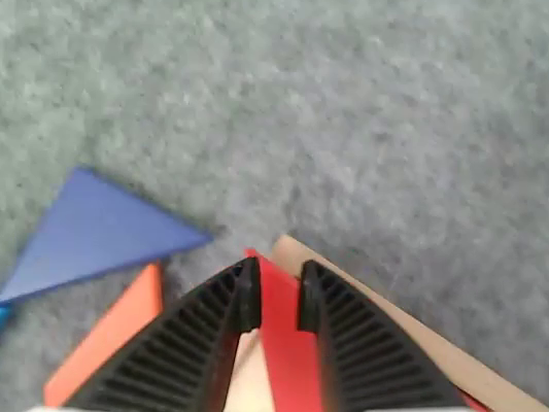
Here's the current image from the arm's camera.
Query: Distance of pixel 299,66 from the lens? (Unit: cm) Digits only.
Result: 16.5
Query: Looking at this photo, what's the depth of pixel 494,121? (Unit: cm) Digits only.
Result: 16.5
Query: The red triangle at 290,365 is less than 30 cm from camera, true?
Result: Yes.
